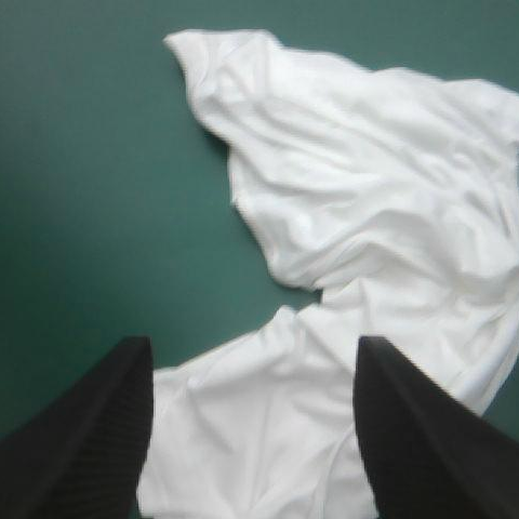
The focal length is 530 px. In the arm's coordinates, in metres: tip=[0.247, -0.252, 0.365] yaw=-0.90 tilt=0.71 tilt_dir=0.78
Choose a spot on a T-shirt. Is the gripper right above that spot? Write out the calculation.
T-shirt: pixel (386, 249)
Spot straight below the gripper: (294, 407)
Gap right in the image ≈ 0.077 m
Gap up in the image ≈ 0.114 m
Image right, in the arm's axes = (cos(yaw), sin(yaw)) = (cos(-0.90), sin(-0.90)) = (0.622, -0.783)
Image up, in the arm's axes = (-sin(yaw), cos(yaw)) = (0.783, 0.622)
Move = gap right × image right + gap up × image up = 0.077 × (0.622, -0.783) + 0.114 × (0.783, 0.622) = (0.137, 0.011) m
Target = tip + move = (0.247, -0.252) + (0.137, 0.011) = (0.384, -0.241) m
Distance to move = √(0.137² + 0.011²) = 0.137 m
Lined up (within 0.02 m)? 0.137 ≥ 0.02, so no
